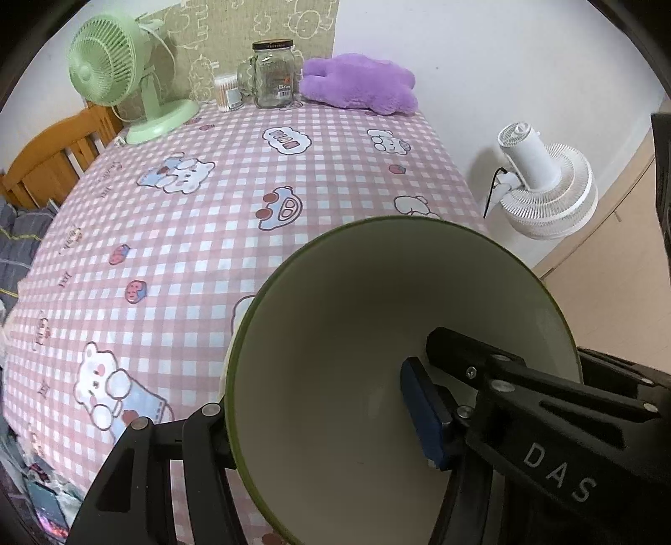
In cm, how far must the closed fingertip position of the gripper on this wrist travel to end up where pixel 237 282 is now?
12.8

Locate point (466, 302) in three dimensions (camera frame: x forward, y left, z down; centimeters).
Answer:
(10.9, -5.9, 0.4)

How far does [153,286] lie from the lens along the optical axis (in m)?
0.201

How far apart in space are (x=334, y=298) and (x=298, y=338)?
21 millimetres

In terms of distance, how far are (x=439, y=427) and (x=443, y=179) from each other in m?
0.342

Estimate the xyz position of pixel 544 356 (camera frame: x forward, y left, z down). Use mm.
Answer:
(82, -89, 27)

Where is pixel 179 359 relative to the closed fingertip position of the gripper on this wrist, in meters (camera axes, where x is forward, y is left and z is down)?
(0.046, 0.129, 0.019)

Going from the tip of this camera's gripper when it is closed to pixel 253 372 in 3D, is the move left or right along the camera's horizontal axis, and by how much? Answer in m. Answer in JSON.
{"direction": "left", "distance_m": 0.024}

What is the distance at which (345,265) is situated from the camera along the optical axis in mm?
95

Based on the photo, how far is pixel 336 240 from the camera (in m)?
0.087

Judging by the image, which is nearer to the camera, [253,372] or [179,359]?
[253,372]

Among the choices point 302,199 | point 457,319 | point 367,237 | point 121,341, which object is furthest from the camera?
point 302,199

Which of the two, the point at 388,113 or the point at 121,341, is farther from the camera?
the point at 388,113

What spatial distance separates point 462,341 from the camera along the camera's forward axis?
10.0 centimetres

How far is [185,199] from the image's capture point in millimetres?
255

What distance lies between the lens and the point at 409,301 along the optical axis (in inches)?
4.54

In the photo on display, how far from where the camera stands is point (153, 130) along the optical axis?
32.0 cm

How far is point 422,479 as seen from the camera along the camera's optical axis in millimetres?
92

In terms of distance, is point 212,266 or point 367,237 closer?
point 367,237

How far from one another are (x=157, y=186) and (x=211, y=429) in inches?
13.51

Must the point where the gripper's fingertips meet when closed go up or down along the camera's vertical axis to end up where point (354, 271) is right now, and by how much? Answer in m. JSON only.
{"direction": "up", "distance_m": 0.043}

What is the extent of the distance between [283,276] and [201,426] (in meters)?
0.055

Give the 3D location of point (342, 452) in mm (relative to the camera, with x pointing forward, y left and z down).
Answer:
(94, -2, 67)

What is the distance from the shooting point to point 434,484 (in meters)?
0.088

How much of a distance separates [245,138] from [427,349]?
1.258ft

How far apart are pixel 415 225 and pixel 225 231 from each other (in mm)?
206

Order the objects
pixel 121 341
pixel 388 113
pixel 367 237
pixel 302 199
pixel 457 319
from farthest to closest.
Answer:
pixel 388 113
pixel 302 199
pixel 121 341
pixel 457 319
pixel 367 237
